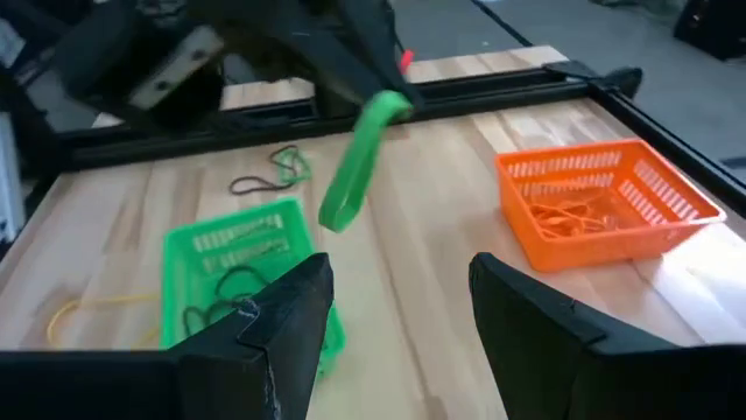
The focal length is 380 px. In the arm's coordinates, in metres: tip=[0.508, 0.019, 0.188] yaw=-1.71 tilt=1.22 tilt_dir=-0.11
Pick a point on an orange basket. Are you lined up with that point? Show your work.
Orange basket: at (602, 205)
Where the gripper would land if lowered vertically: below the image
Error right in the image ≈ 0.212 m
Error up in the image ≈ 0.223 m
Image right, in the arm's axes = (cos(yaw), sin(yaw)) = (cos(-1.71), sin(-1.71)) = (-0.139, -0.990)
Image up, in the arm's axes = (-sin(yaw), cos(yaw)) = (0.990, -0.139)
Move = error right × image right + error up × image up = 0.212 × (-0.139, -0.990) + 0.223 × (0.990, -0.139) = (0.191, -0.241) m
Target = tip + move = (0.508, 0.019) + (0.191, -0.241) = (0.699, -0.222) m
Distance to move = √(0.191² + (-0.241)²) = 0.308 m
Lined up (within 0.02 m)? 0.308 ≥ 0.02, so no
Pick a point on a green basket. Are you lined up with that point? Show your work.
Green basket: at (258, 238)
Where the gripper would land if lowered vertically: below the image
Error right in the image ≈ -0.125 m
Error up in the image ≈ 0.170 m
Image right, in the arm's axes = (cos(yaw), sin(yaw)) = (cos(-1.71), sin(-1.71)) = (-0.139, -0.990)
Image up, in the arm's axes = (-sin(yaw), cos(yaw)) = (0.990, -0.139)
Move = error right × image right + error up × image up = -0.125 × (-0.139, -0.990) + 0.170 × (0.990, -0.139) = (0.186, 0.100) m
Target = tip + move = (0.508, 0.019) + (0.186, 0.100) = (0.694, 0.119) m
Distance to move = √(0.186² + 0.100²) = 0.211 m
Lined up (within 0.02 m)? 0.211 ≥ 0.02, so no
